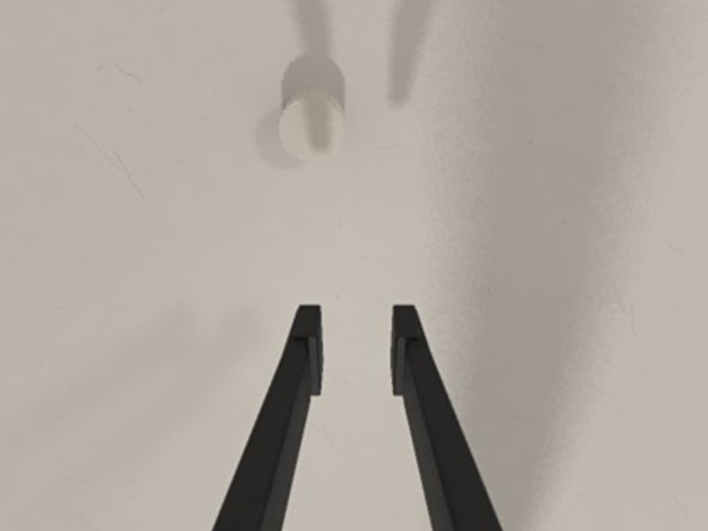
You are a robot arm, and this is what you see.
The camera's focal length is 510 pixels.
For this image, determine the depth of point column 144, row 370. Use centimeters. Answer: about 25.5 cm
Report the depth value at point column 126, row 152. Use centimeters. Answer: about 20.0 cm
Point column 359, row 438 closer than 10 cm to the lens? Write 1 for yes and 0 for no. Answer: 0
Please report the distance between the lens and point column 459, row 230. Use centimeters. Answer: about 22.0 cm
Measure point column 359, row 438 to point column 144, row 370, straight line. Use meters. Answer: about 0.120 m
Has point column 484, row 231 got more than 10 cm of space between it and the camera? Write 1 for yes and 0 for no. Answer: 1
